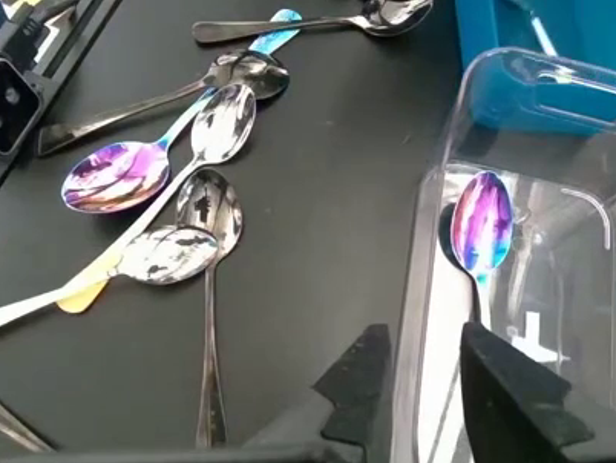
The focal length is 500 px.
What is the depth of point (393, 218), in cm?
33.1
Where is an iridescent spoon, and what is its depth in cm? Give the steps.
Pixel: (480, 221)
Opposite edges: (451, 240), (506, 254)
Span in pixels = sqrt((506 - 451)^2 + (254 - 240)^2) = 57 px
Actual span: about 3.7 cm
Distance = focal length * actual span / span in pixels = 500 * 3.7 / 57 = 32.5 cm
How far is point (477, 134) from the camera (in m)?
0.351
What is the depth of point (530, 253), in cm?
34.5
